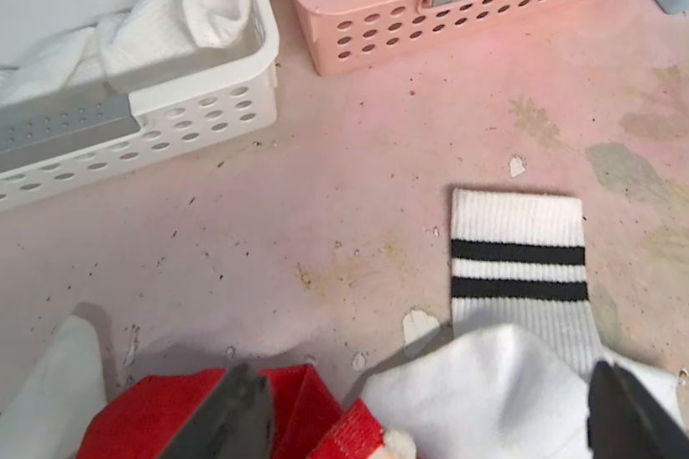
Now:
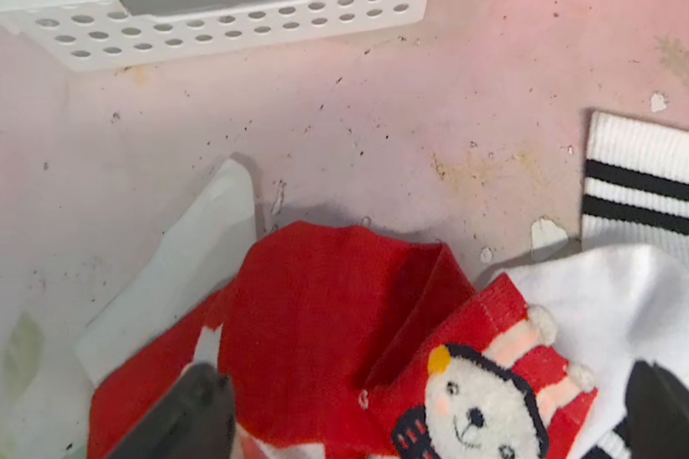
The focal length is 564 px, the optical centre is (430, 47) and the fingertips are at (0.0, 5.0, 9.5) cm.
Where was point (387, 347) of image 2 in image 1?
out of view
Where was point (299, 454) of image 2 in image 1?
out of view
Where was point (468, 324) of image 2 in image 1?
out of view
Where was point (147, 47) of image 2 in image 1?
out of view
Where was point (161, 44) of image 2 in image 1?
out of view
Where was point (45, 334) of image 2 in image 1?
out of view
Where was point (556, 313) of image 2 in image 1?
[425, 418]
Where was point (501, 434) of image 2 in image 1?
out of view
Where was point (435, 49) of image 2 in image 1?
[293, 149]
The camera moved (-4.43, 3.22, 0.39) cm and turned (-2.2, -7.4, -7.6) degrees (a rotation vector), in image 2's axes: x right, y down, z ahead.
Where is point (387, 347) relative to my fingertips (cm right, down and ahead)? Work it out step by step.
Match in image 1: out of view, so can't triangulate
Estimated depth ~ 22.5 cm
Right of the camera ~ -1.7 cm
Down from the camera ~ 11.2 cm
Offset = (right, down, depth) - fingertips = (-1.7, 11.2, 22.5) - (0.0, 5.0, 9.5) = (-1.7, 6.2, 13.0) cm
Would the fingertips close on that exact spot? no
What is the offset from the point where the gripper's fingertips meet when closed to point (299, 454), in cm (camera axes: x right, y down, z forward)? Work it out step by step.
Match in image 1: out of view, so can't triangulate
Estimated depth ~ 19.7 cm
Right of the camera ~ -4.5 cm
Down from the camera ~ 13.3 cm
Offset = (right, down, depth) - fingertips = (-4.5, 13.3, 19.7) - (0.0, 5.0, 9.5) = (-4.5, 8.3, 10.2) cm
Would the fingertips close on that exact spot? no
